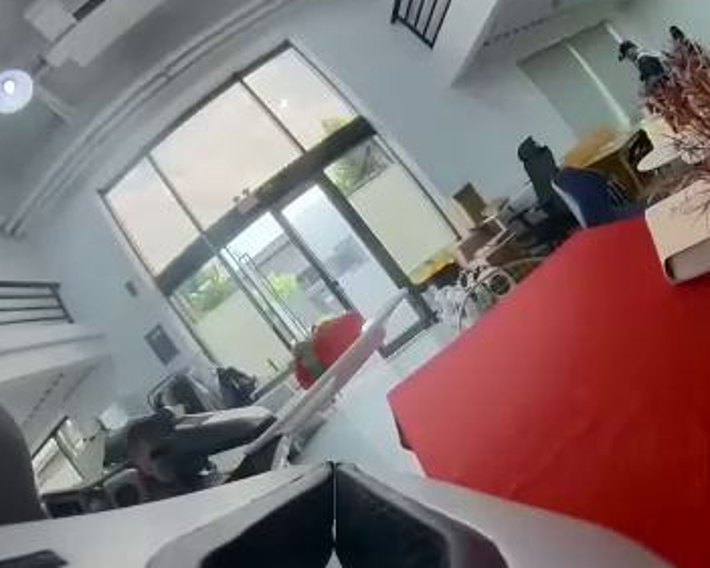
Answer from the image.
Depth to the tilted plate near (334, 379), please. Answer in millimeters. 164
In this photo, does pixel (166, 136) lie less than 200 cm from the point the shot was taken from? no
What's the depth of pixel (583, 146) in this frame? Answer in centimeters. 342.3
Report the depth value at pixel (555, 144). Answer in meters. 3.618
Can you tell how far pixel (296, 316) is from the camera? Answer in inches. 144.2
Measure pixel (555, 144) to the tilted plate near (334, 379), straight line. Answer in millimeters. 4815
